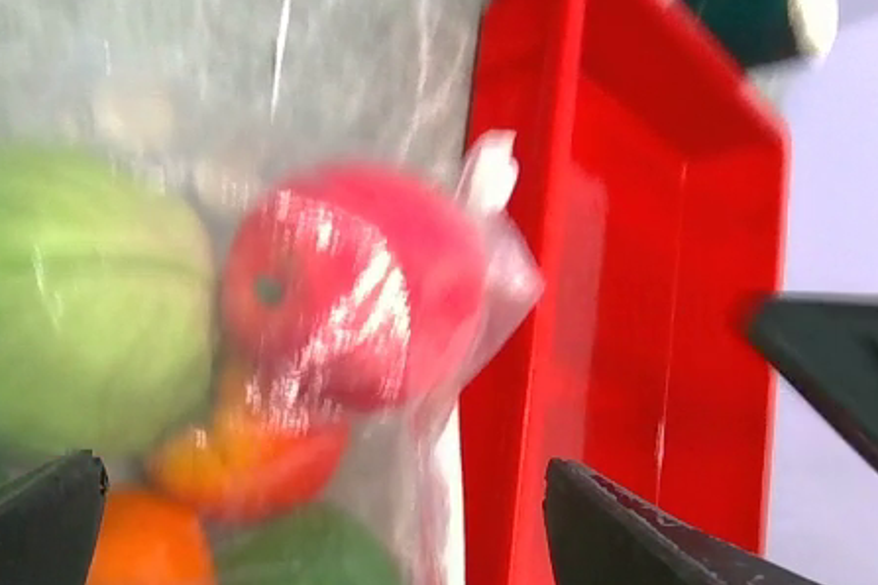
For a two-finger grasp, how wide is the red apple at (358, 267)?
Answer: 7.6 centimetres
